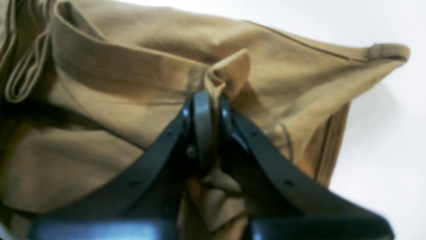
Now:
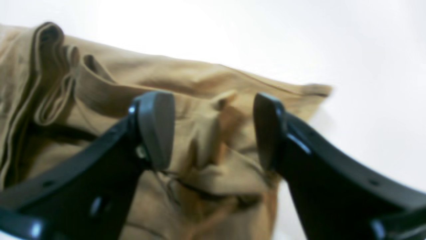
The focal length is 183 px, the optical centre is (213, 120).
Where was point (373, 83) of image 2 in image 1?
out of view
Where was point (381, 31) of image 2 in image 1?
out of view
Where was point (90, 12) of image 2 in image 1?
out of view
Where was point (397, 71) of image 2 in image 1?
out of view
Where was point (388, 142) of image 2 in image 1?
out of view
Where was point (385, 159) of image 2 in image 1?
out of view
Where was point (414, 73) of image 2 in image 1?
out of view
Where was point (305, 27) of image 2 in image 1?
out of view
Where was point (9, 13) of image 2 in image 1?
out of view
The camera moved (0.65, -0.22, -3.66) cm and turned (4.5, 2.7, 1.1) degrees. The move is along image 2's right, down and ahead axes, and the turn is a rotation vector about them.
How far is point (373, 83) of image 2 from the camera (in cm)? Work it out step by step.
In image 1: out of view, so can't triangulate
Depth by eye ≈ 17.6 cm
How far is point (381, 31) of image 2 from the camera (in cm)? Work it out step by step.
In image 1: out of view, so can't triangulate
Depth by eye ≈ 19.1 cm
